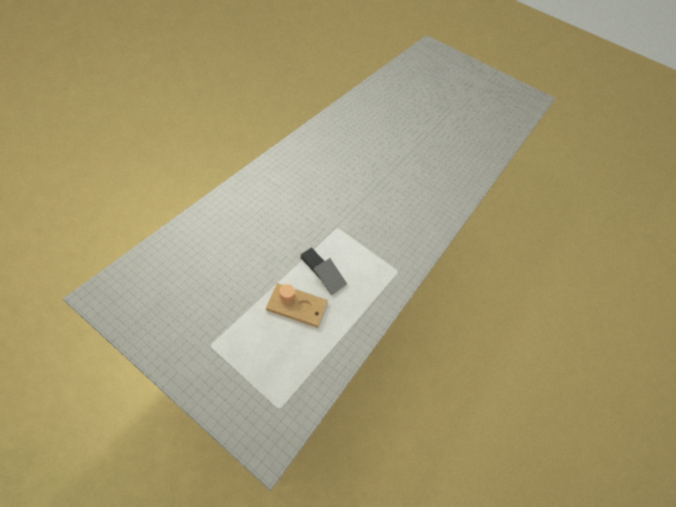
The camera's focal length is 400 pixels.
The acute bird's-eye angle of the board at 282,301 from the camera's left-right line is 17 degrees.
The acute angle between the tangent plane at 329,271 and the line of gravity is 67 degrees.
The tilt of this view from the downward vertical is 35 degrees.
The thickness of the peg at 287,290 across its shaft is 1.6 in.
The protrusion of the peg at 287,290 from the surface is 1.2 in.
